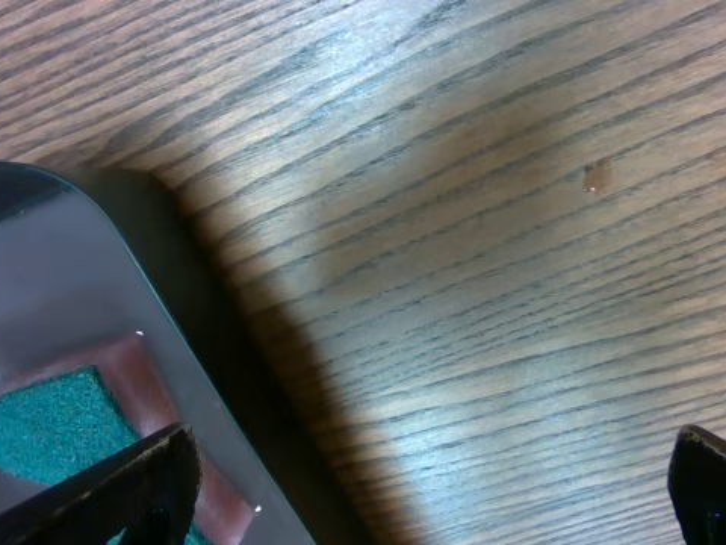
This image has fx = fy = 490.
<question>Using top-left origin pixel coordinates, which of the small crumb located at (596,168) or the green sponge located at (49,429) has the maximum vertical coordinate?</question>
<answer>the green sponge</answer>
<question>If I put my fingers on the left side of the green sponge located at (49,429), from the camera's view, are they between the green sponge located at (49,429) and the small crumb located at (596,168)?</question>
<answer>no</answer>
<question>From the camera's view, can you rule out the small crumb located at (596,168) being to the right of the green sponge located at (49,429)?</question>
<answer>no</answer>
